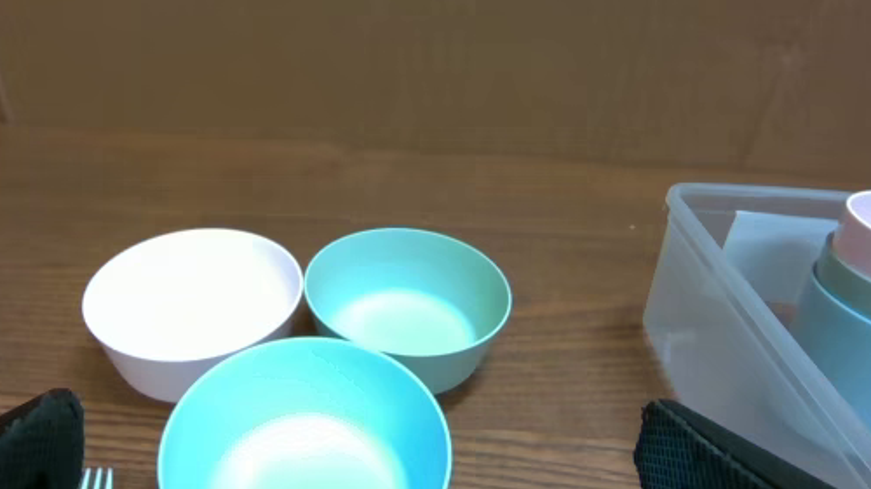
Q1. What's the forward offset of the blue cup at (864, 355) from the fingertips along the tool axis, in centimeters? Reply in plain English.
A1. Depth-wise, along the approach, the blue cup at (864, 355) lies in front of the fingers by 13.4 centimeters.

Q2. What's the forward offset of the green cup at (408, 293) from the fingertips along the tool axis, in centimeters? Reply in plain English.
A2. Depth-wise, along the approach, the green cup at (408, 293) lies in front of the fingers by 25.4 centimeters.

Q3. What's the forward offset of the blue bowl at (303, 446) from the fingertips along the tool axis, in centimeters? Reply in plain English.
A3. Depth-wise, along the approach, the blue bowl at (303, 446) lies in front of the fingers by 13.0 centimeters.

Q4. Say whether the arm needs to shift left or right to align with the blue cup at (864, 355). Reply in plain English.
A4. To grasp the blue cup at (864, 355), the jaws have to slide right.

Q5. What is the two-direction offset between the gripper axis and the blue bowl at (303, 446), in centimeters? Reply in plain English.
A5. Aligning the claw with the blue bowl at (303, 446) in gripper coordinates takes 3.0 centimeters left and 15.1 centimeters down.

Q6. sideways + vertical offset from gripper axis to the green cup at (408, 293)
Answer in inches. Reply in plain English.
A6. The alignment correction needed for the green cup at (408, 293) in the gripper's frame is 1.1 inches right and 5.6 inches down.

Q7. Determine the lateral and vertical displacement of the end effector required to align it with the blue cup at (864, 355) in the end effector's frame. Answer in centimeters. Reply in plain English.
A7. To center the blue cup at (864, 355) on the tool axis, the gripper moves 23.0 centimeters right and 9.8 centimeters down.

